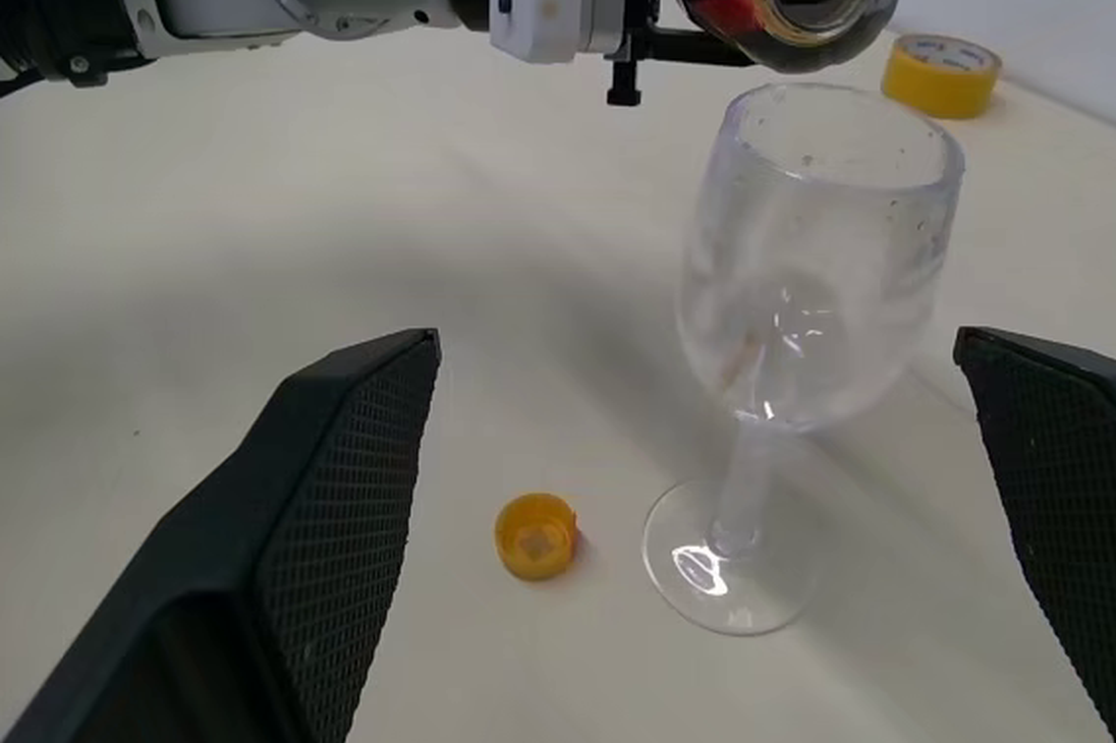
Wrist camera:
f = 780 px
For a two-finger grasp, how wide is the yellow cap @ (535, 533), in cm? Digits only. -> 3.0
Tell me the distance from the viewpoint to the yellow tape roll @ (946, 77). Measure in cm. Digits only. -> 59.2
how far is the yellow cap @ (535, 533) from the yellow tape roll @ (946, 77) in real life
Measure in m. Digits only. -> 0.483
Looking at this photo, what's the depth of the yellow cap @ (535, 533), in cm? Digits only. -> 29.3
